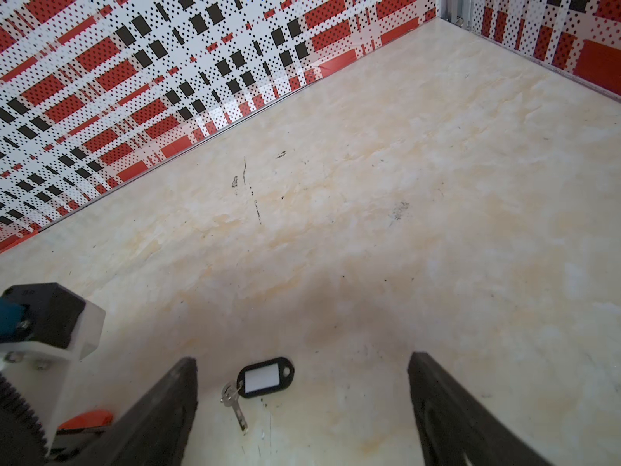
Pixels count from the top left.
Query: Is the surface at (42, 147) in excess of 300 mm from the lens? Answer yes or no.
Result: yes
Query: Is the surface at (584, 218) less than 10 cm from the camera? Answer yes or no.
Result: no
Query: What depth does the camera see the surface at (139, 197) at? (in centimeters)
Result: Somewhere near 45.0 cm.
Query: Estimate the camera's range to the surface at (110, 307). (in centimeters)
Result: 32.3 cm from the camera.
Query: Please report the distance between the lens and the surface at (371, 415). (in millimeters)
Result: Maybe 174 mm.
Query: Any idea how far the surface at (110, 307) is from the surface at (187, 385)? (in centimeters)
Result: That's roughly 31.0 cm.
